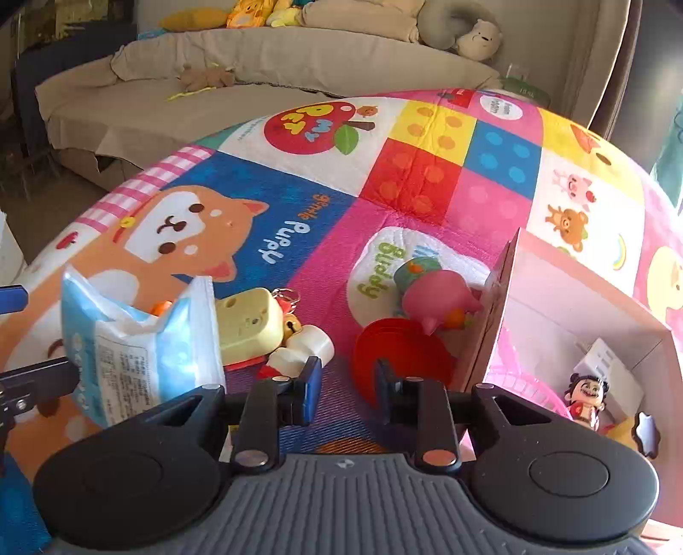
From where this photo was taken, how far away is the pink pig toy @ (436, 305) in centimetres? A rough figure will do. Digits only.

21

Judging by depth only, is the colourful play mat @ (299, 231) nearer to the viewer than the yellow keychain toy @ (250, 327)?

nope

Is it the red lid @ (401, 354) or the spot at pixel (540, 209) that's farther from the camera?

spot at pixel (540, 209)

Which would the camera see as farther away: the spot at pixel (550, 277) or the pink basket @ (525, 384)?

spot at pixel (550, 277)

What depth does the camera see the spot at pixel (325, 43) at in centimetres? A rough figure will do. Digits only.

93

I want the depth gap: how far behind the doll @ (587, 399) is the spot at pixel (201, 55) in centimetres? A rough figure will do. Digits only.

97

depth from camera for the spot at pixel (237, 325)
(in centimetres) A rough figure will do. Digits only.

17

